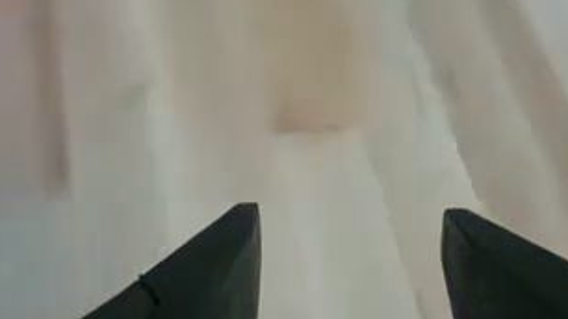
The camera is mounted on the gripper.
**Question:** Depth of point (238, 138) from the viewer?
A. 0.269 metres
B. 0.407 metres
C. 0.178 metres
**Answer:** A. 0.269 metres

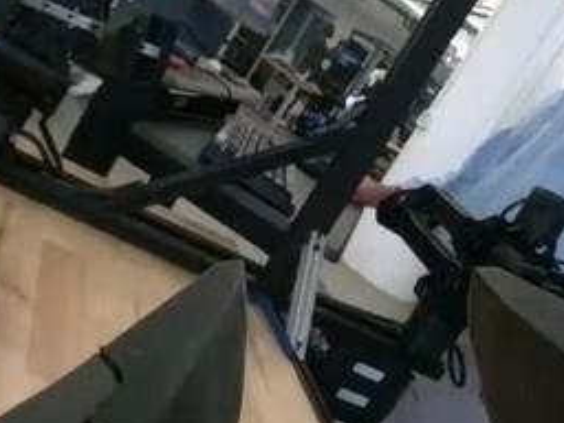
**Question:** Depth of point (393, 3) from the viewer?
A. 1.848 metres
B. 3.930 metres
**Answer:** B. 3.930 metres

